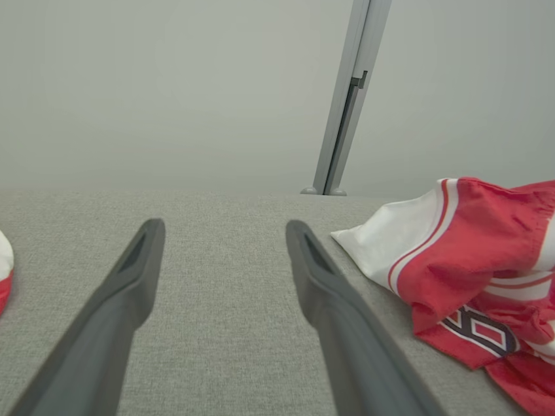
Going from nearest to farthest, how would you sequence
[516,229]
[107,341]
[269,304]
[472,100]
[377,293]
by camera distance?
[107,341] → [516,229] → [269,304] → [377,293] → [472,100]

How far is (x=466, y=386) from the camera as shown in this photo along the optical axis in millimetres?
218

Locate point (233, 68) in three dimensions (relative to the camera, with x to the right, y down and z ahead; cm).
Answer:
(-8.5, -27.5, 62.2)

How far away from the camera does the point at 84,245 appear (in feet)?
0.92

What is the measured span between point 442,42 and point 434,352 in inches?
25.05

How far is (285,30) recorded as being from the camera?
1.986 feet

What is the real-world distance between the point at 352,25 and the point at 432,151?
33.9 cm

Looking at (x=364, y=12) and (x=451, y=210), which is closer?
(x=451, y=210)

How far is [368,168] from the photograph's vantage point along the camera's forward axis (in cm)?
77.8

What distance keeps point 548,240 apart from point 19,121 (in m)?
0.83

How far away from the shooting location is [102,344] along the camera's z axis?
0.197ft

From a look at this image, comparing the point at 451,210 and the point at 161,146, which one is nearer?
the point at 451,210

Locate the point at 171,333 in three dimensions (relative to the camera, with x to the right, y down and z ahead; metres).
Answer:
(-0.073, 0.087, 0.214)

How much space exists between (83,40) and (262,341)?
634 millimetres

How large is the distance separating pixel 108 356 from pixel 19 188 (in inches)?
16.86

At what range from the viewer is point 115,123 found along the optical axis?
0.64 metres

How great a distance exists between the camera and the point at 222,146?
2.280 feet

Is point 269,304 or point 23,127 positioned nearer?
point 269,304

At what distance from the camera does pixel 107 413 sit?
59 millimetres

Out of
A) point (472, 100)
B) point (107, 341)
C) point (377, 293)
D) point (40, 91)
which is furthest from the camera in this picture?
point (472, 100)

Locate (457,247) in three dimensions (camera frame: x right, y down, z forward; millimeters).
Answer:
(120, 27, 231)

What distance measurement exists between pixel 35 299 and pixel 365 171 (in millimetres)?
699

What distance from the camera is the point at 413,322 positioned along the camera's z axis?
243 millimetres
